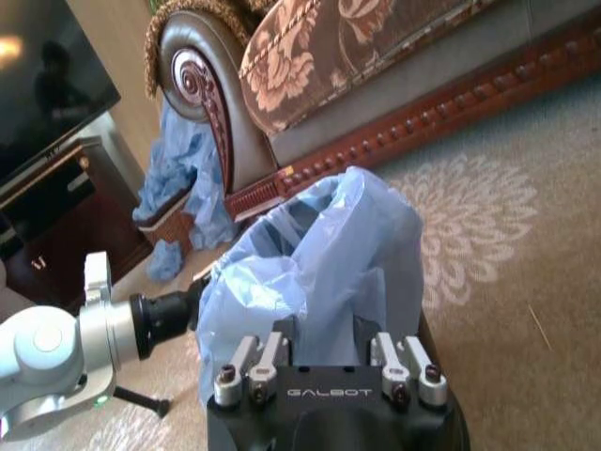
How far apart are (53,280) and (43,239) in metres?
0.203

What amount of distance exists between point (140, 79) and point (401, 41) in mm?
2006

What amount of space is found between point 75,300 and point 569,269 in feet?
7.885

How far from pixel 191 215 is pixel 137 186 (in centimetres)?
104.8

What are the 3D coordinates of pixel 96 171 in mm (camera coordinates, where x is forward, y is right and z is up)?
(1890, -1290, 278)

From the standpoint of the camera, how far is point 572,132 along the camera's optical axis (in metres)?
0.624

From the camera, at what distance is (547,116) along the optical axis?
0.702m

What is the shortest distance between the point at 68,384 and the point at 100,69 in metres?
2.118

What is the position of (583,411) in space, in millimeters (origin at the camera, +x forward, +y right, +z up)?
(328, 302, -145)

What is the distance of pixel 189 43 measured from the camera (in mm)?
897

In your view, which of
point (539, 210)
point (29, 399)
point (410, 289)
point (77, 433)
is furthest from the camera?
point (77, 433)

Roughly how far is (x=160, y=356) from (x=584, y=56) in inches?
46.09

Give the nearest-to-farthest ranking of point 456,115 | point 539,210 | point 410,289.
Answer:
1. point 410,289
2. point 539,210
3. point 456,115

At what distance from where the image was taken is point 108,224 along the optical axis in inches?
76.76

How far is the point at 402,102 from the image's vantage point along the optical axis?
0.755 metres

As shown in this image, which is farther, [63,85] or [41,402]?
[63,85]

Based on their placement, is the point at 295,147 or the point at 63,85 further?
the point at 63,85

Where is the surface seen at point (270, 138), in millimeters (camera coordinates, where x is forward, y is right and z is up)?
(942, -100, 213)

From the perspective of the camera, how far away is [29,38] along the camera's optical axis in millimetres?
1787

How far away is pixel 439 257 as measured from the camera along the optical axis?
0.595 metres

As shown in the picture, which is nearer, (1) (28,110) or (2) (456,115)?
(2) (456,115)

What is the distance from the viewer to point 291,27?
27.81 inches

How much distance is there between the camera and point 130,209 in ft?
6.817
